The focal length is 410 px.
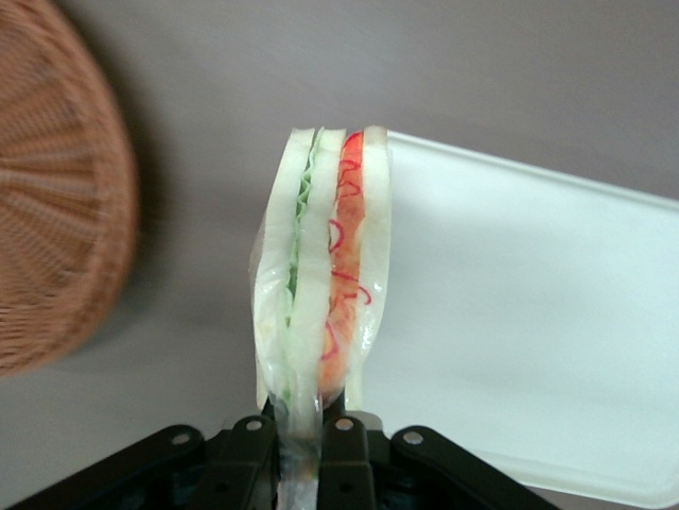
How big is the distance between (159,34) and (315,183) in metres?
0.203

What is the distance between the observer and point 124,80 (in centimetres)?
28.0

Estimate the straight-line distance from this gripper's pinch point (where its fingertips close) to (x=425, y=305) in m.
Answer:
0.184

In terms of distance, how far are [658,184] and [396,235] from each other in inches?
7.66

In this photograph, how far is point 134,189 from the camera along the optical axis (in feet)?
0.815

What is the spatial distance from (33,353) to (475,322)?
0.328 m

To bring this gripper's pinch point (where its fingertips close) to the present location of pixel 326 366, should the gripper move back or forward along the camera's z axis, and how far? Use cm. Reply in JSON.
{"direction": "back", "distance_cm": 3.6}

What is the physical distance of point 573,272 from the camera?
0.320 meters

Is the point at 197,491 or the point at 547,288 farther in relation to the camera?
the point at 547,288

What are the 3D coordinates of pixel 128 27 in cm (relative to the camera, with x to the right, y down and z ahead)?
(-14.1, -15.4, 27.0)

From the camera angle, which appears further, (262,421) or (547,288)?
(547,288)

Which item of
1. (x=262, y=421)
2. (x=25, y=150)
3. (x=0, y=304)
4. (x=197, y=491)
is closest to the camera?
(x=197, y=491)

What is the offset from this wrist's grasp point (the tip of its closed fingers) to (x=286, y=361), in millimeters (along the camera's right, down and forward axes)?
(-5, -21, -36)

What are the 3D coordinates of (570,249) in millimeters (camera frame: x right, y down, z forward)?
(175, -9, 314)

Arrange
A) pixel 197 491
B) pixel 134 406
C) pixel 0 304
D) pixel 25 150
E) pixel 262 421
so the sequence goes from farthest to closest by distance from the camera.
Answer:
1. pixel 134 406
2. pixel 0 304
3. pixel 25 150
4. pixel 262 421
5. pixel 197 491

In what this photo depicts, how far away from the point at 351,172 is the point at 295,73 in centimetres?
15.9

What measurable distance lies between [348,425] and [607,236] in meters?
0.287

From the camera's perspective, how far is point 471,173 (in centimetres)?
29.8

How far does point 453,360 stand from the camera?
0.344 metres

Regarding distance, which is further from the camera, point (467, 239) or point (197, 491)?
point (467, 239)

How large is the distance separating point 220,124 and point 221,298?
0.132 m

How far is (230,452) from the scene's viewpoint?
0.103 m

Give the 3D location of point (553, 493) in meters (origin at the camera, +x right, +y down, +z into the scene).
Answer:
(0.199, 0.220, 0.386)

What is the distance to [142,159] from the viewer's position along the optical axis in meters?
0.296

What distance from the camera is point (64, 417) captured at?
1.198ft

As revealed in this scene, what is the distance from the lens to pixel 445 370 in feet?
1.137

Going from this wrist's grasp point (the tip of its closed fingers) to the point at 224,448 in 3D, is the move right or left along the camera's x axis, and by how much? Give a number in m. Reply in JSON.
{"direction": "left", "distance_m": 0.018}
